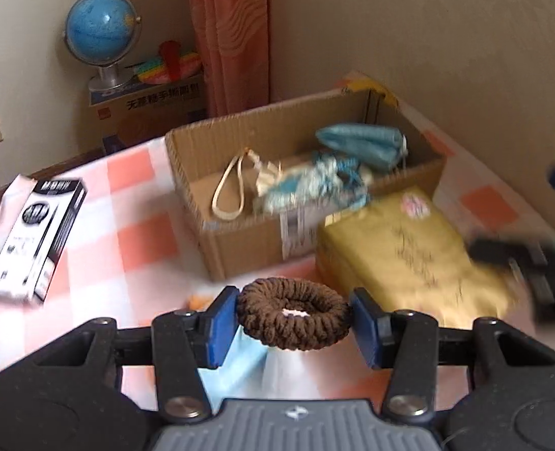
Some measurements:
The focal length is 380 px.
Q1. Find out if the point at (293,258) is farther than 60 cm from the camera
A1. No.

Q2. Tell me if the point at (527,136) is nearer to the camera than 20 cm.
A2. No.

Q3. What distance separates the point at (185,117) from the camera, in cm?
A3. 104.2 cm.

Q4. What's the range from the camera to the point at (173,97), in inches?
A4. 38.7 in.

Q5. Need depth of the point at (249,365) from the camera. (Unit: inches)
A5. 9.7 in.

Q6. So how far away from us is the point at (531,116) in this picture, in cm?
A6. 32.7 cm.

